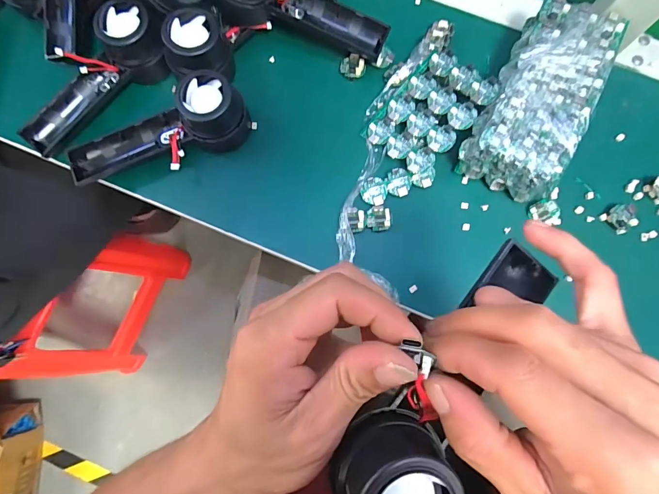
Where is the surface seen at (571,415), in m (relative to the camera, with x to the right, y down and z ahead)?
(0.085, 0.059, 0.131)

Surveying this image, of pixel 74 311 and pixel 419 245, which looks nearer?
pixel 419 245

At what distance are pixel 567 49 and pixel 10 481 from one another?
4.090 feet

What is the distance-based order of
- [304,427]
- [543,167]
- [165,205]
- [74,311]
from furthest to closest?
[74,311] > [165,205] > [543,167] > [304,427]

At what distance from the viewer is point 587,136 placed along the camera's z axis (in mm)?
350

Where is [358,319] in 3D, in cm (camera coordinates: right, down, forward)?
(1.3, 3.2, 16.5)

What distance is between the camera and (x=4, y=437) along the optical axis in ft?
2.716

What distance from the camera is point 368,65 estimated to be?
0.362 meters

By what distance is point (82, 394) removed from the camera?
1.013 meters

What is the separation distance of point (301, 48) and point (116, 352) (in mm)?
798

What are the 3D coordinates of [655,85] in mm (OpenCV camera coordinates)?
(309, -153, 355)

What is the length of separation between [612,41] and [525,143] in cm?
11.8

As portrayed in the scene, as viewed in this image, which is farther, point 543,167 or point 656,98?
point 656,98

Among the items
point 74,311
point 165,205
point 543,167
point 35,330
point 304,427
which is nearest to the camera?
point 304,427

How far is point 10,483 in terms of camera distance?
829 mm

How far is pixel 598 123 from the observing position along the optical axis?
0.352m

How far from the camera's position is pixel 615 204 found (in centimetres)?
33.8

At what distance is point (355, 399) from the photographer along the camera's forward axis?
0.535ft

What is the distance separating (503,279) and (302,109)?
24.7cm

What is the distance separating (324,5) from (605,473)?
0.382 meters

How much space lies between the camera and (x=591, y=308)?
177 mm

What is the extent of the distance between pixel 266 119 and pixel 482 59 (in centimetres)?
21.7

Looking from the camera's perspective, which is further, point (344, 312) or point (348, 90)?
point (348, 90)
